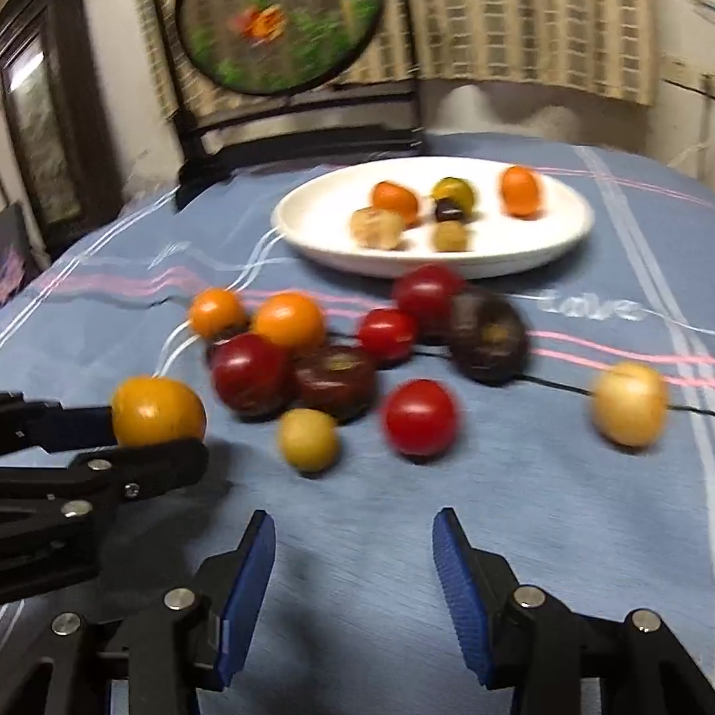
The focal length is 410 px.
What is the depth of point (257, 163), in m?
0.50
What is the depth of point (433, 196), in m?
0.30
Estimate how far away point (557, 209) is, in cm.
28.7
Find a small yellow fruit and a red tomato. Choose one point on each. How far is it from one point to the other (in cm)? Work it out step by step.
Small yellow fruit: pixel (309, 440), depth: about 16.2 cm
Red tomato: pixel (421, 418), depth: about 15.8 cm
Gap in the image plane: about 4.5 cm
Depth gap = 16.2 - 15.8 = 0.4 cm
Distance = sqrt(gap in the image plane^2 + depth gap^2) = sqrt(4.5^2 + 0.4^2) = 4.5 cm
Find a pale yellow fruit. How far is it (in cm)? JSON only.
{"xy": [628, 402], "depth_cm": 14.0}
